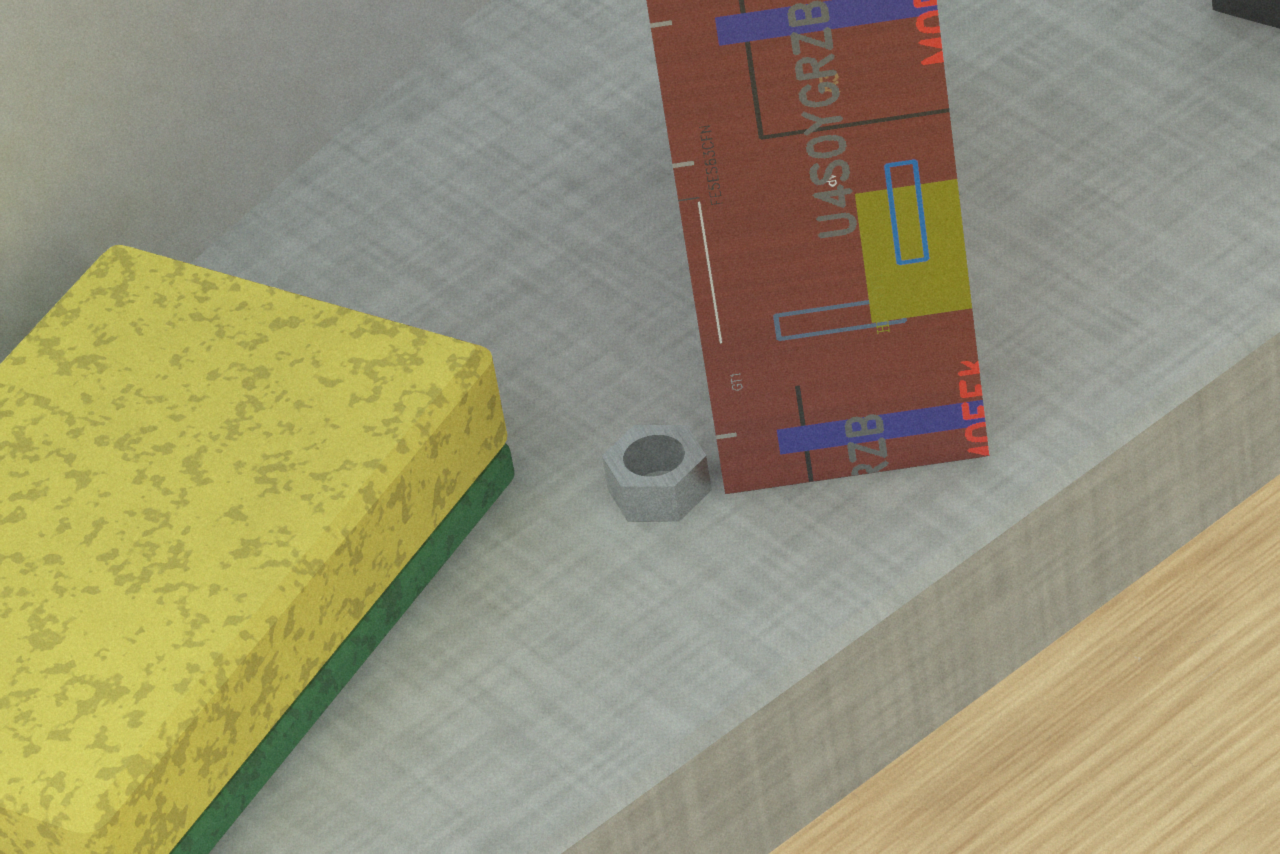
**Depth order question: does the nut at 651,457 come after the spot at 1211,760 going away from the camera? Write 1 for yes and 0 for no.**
0

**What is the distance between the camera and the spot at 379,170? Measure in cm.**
81.6

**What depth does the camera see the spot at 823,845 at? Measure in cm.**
196.1

